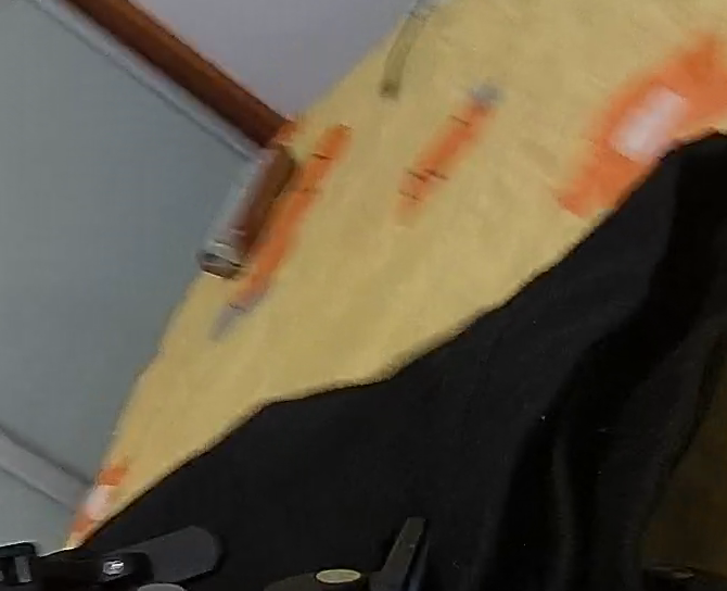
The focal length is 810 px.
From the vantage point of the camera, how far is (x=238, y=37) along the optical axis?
1398 millimetres

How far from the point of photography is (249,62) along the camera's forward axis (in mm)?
1433

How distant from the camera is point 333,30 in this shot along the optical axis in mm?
1335

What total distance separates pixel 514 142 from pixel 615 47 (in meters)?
0.06

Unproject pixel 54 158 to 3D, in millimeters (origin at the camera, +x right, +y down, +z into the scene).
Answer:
(-515, -227, 1262)

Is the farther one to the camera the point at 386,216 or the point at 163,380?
the point at 163,380

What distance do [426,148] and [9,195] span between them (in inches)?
37.54

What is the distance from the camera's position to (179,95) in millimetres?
1450

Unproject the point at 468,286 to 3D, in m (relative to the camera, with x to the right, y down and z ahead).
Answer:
(0.039, -0.004, 0.303)

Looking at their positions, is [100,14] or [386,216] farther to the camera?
[100,14]

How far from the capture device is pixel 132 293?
1249mm

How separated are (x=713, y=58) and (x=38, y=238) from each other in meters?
1.12

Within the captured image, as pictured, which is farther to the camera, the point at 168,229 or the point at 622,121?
the point at 168,229

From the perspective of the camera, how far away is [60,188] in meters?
1.25

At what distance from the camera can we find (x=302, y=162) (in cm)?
67.5

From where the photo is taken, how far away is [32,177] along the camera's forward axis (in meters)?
1.22

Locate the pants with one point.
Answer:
[620, 379]

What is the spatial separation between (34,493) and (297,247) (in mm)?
684
